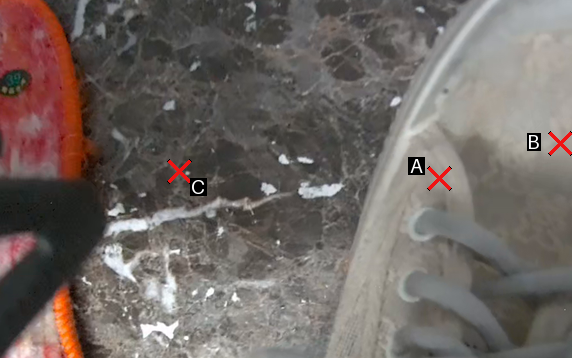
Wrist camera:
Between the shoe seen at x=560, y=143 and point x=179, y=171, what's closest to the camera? shoe seen at x=560, y=143
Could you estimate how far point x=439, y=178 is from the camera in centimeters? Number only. 11.8
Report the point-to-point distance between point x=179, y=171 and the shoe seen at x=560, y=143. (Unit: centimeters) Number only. 14.7
